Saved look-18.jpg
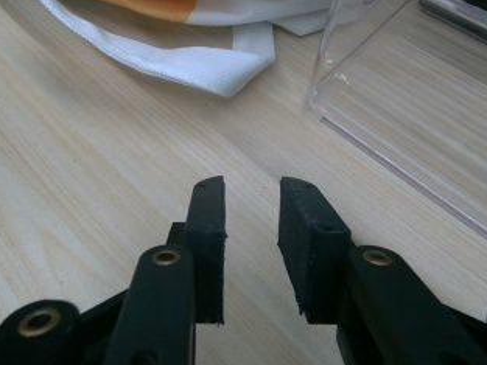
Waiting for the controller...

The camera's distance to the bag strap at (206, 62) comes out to 15.3 centimeters.
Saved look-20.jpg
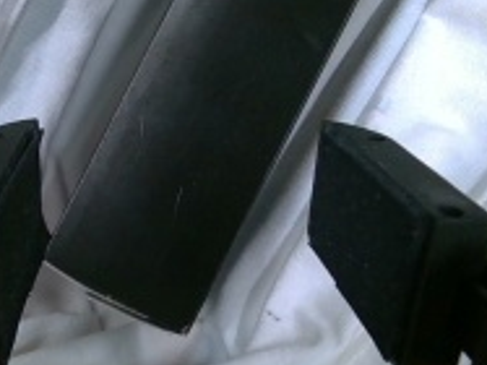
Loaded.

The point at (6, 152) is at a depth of 9.1 centimeters.
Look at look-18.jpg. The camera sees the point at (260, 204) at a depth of 15.0 centimeters.
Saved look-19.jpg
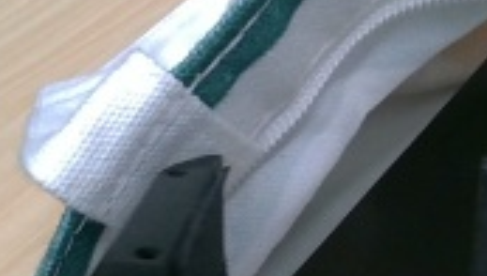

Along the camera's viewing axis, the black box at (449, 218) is 18.2 centimeters out.
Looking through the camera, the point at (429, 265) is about 17.6 centimeters away.
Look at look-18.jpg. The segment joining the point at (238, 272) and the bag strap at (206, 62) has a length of 9.4 centimeters.
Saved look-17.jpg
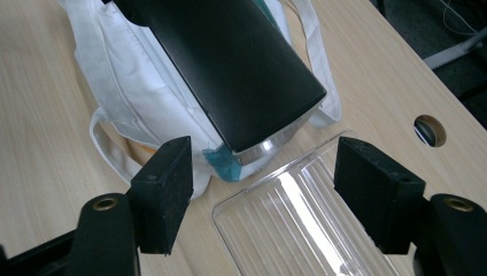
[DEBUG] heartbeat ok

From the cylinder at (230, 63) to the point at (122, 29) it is 25.9 centimeters.
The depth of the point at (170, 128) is 26.0 centimeters.
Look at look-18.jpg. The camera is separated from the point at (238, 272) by 13.8 centimeters.
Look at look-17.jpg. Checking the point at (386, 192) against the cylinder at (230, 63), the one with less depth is the point at (386, 192).
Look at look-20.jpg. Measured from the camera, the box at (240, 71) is 16.5 centimeters away.
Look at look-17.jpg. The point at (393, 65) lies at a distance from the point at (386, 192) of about 38.9 centimeters.
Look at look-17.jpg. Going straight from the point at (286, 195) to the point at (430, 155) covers 21.4 centimeters.
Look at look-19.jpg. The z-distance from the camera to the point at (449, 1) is 11.0 centimeters.
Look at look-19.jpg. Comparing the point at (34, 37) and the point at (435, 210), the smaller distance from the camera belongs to the point at (435, 210).
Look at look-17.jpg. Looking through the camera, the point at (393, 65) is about 38.5 centimeters away.
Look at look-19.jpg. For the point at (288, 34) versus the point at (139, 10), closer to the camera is the point at (288, 34).
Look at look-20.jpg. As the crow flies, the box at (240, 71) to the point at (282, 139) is 2.3 centimeters.
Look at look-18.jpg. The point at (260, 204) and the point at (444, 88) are 11.4 centimeters apart.
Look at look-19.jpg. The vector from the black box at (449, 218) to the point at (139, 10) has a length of 24.4 centimeters.
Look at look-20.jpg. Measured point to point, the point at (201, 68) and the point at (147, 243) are 5.3 centimeters apart.
